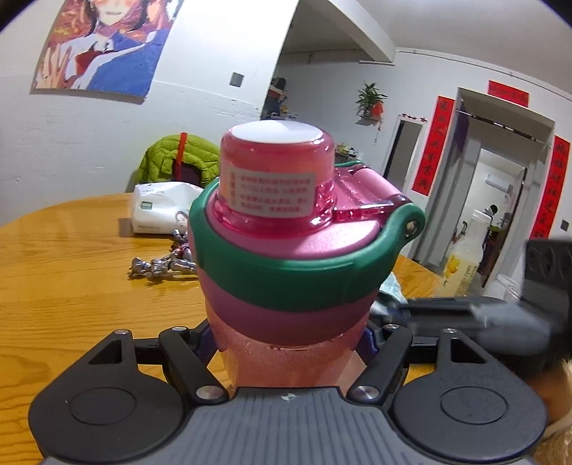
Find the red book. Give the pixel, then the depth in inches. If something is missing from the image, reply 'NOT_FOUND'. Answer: NOT_FOUND
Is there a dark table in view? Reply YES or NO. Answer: NO
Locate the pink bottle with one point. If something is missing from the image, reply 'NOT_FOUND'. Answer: column 286, row 272
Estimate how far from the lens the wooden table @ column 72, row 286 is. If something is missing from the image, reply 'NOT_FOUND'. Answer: about 8.7 inches
